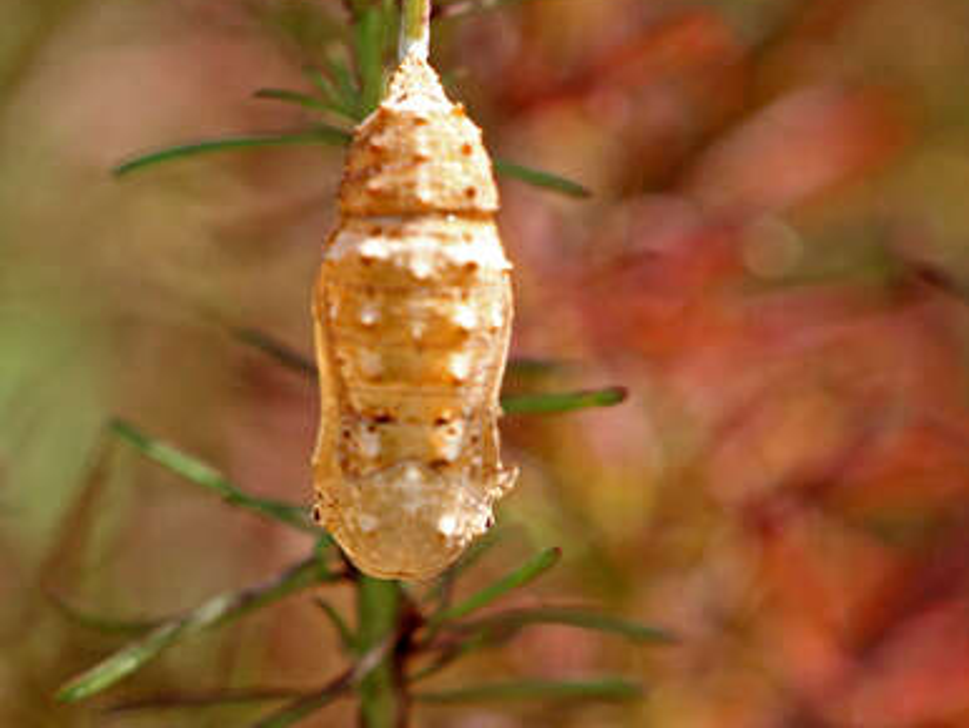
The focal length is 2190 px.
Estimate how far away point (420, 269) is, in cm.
9.0
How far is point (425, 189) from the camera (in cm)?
9.1
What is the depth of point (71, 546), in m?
0.124
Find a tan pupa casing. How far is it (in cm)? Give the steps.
Position in the image: (410, 337)
Edge pixels: (405, 578), (420, 61)
Apparent size = sqrt((420 - 405)^2 + (578 - 61)^2) = 517 px
Actual size: about 2.2 cm
Depth = focal length * actual size / apparent size = 2190 * 2.2 / 517 = 9.3 cm
